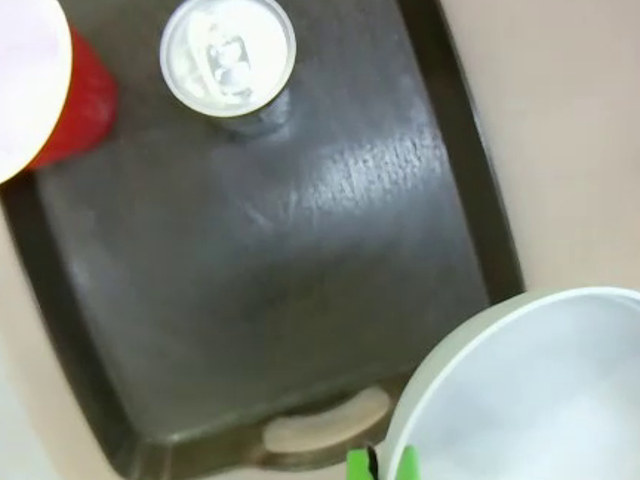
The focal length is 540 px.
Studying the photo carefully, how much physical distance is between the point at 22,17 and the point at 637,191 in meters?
0.413

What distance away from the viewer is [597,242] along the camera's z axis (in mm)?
366

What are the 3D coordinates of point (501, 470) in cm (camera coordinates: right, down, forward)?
(5.6, 7.2, 15.1)

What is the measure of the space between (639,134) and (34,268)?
437 mm

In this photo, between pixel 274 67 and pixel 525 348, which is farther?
pixel 274 67

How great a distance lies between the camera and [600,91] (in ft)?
1.155

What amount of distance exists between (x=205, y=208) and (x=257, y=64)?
14.0 cm

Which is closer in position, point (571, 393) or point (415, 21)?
point (571, 393)

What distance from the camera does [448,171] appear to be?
316 mm

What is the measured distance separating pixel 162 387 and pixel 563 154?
316 mm

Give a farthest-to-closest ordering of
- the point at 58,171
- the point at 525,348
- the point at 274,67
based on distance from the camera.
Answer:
the point at 58,171 → the point at 274,67 → the point at 525,348

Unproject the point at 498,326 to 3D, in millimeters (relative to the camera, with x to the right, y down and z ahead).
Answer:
(43, 21, 125)

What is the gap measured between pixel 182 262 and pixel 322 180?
9.6cm

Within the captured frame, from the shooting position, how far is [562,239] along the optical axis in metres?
0.360

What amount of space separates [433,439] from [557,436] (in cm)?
4.4

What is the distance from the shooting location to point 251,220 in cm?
31.2

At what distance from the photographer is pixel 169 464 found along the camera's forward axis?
1.052 feet

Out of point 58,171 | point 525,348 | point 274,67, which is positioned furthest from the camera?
point 58,171

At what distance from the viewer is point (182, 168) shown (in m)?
0.305

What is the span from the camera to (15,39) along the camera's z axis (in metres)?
0.184

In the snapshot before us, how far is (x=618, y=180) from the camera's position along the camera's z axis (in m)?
0.363

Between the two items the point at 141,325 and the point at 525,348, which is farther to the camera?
the point at 141,325

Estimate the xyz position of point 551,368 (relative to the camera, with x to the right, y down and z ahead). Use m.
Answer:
(0.068, 0.037, 0.145)
